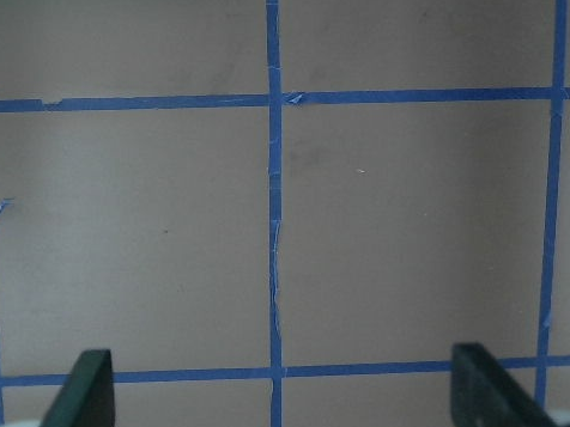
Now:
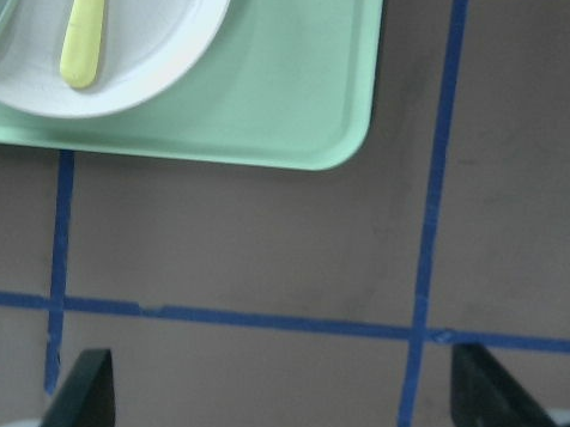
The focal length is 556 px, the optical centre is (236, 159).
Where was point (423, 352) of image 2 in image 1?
[282, 114]
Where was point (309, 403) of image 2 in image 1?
[195, 170]
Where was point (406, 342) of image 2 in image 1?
[266, 107]
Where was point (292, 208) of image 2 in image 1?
[156, 4]
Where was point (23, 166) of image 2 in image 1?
out of view
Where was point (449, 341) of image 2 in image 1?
[302, 102]
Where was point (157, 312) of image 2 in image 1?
[58, 106]
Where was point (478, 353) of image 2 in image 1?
on the gripper
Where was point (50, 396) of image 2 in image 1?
out of view
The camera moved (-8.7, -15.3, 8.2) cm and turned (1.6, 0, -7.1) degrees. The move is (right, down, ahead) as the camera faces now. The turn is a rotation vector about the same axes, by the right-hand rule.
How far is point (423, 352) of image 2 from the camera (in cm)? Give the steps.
Same point in image 1: (282, 114)
Lens distortion: small
Corrected for the turn = (282, 114) rotated by (-1.6, 0, 7.1) degrees = (286, 136)
Disparity in y = 136 − 352 = -216 px
Pixels from centre = 136 − 159 = -23 px
Depth = (focal length × move down − pixels from centre × move ahead) / disparity = (556 × (-15.3) − (-23) × 8.2) / (-216) = (-8506.8 − (-188.6)) / (-216) = -8318.2 / (-216) = 38.5 cm
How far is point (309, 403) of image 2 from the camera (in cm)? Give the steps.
Same point in image 1: (195, 170)
Lens distortion: small
Corrected for the turn = (195, 170) rotated by (-1.6, 0, 7.1) degrees = (193, 180)
Disparity in y = 180 − 403 = -223 px
Pixels from centre = 180 − 159 = 21 px
Depth = (focal length × move down − pixels from centre × move ahead) / disparity = (556 × (-15.3) − 21 × 8.2) / (-223) = (-8506.8 − 172.2) / (-223) = -8679 / (-223) = 38.9 cm
